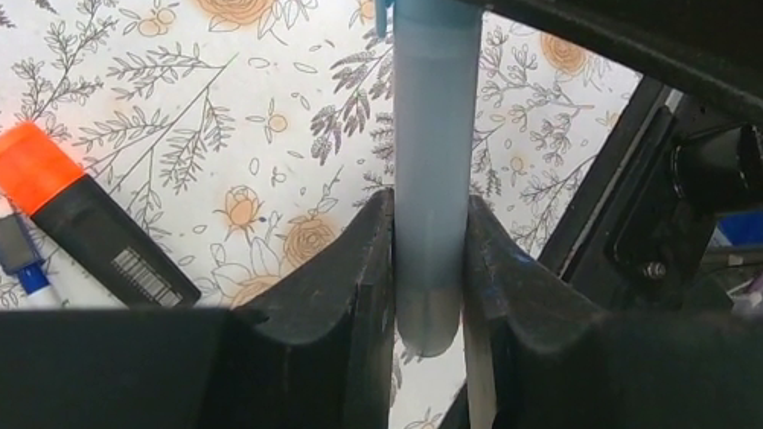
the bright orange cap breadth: 3 cm
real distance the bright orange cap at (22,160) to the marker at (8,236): 3 cm
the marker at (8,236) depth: 24 cm
